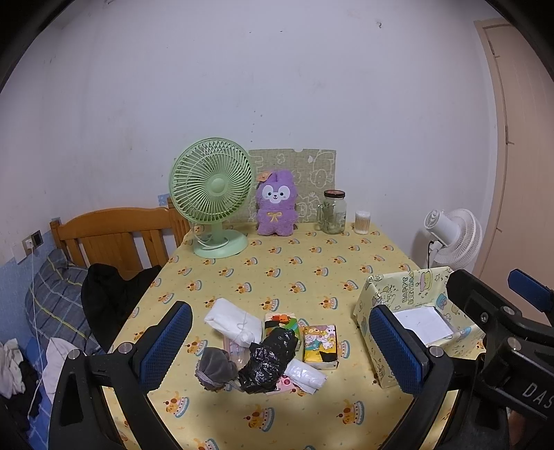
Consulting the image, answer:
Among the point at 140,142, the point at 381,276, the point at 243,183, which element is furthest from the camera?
the point at 140,142

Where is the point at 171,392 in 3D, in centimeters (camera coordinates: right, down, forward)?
(-15.3, 21.3, 21.9)

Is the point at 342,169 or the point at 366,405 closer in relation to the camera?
the point at 366,405

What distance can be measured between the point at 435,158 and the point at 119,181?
136.0 cm

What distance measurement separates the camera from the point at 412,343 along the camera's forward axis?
70 millimetres

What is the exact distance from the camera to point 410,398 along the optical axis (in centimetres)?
19.2

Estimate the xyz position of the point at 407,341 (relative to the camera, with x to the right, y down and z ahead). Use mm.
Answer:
(55, 42, 72)

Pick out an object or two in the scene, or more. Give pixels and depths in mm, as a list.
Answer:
- colourful pack (279, 321): 327 mm
- crumpled black bag (270, 358): 238 mm
- grey pouch (214, 368): 229 mm
- green desk fan (211, 197): 465 mm
- wooden chair (114, 235): 740 mm
- cotton swab cup (362, 223): 690 mm

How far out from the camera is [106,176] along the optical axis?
0.655m

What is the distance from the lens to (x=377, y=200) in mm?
782

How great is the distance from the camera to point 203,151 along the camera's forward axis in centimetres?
42.3

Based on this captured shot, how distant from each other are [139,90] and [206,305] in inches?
32.47

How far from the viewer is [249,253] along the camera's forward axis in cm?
59.8

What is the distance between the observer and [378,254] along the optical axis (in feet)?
1.846

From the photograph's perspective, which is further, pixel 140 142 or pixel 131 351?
pixel 140 142

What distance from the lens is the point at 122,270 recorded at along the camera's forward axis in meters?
0.810

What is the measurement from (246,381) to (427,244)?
1.036 meters

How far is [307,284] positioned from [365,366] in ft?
0.757
